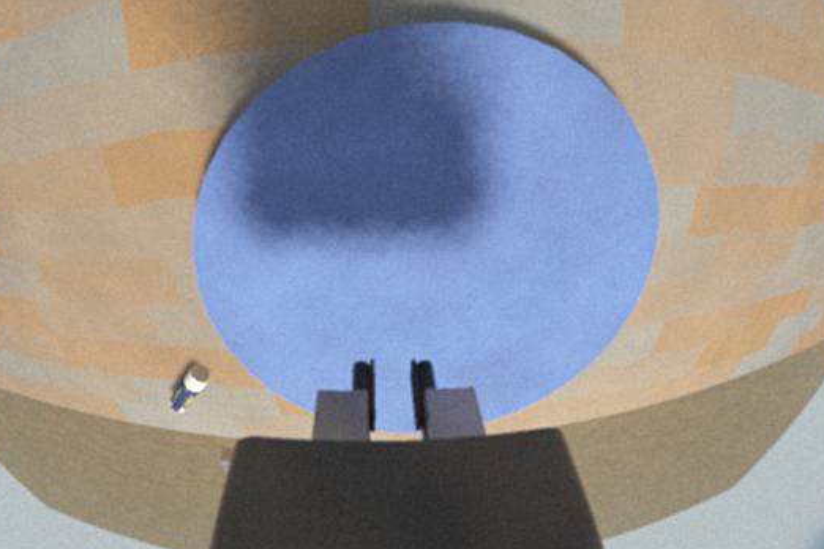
Prompt: The gripper needs to line up with the battery; what side-to-side move does that take in centimetres? Leave out the unit. Positive means right.
Response: -12.9

Prompt: Work out how much the end effector should move sideways and vertically to point at the plate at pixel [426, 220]. I need it in centimetres. Leave out the unit. Count right and down as positive.
Response: 1.9, -3.2

Prompt: For alignment with the spot at pixel [231, 298], is a left correction of the hand required?
Response: yes

